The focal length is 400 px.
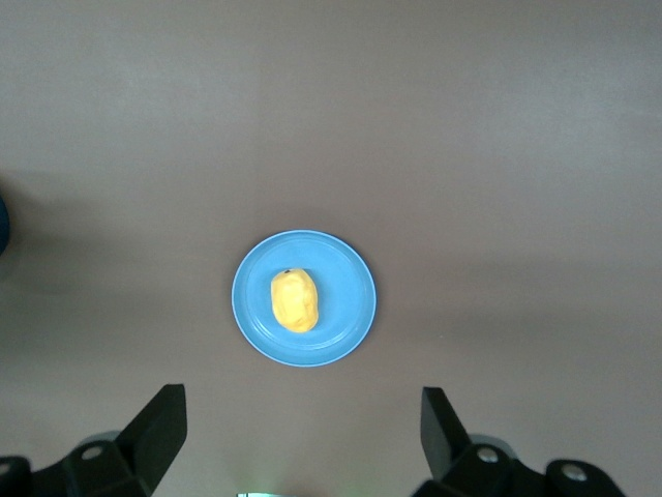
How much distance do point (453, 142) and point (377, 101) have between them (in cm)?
11.3

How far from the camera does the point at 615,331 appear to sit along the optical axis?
577mm

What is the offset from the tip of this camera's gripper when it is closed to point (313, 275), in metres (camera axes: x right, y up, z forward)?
(-0.017, 0.024, 0.399)

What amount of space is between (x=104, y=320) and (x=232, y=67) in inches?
15.94

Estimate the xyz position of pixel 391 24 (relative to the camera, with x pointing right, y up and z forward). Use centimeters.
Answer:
(7.2, 28.0, 49.3)

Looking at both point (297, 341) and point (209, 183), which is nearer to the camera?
point (209, 183)

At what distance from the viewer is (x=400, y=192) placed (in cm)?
53.8

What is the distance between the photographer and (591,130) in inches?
20.29

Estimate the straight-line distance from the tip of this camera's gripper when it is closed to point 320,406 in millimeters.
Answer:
485

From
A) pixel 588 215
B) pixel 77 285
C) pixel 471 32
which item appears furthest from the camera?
pixel 77 285

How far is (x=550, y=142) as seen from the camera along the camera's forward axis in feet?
1.705

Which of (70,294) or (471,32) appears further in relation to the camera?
(70,294)

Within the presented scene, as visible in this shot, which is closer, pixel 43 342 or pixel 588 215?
pixel 588 215

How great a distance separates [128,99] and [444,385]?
0.596m

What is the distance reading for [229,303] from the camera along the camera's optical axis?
1.901 ft

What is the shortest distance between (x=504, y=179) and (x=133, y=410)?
0.648 metres

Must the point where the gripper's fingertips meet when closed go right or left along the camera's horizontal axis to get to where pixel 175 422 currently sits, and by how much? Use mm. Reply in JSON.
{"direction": "left", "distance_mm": 45}

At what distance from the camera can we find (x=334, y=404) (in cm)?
61.2

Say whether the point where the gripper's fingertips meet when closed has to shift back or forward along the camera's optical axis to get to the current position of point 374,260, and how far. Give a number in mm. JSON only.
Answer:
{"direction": "forward", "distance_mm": 396}

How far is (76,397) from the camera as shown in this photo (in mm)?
619

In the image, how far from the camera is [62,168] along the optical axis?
0.540 m

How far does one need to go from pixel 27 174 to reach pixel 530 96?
0.678 m

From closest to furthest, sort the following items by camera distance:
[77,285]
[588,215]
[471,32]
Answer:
1. [471,32]
2. [588,215]
3. [77,285]

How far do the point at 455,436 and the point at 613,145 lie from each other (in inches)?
21.93

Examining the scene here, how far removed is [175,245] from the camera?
0.562m

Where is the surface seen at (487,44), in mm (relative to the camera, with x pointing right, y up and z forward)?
(192, 257, 496)

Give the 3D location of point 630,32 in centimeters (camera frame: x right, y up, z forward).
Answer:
(36.6, 26.8, 49.0)
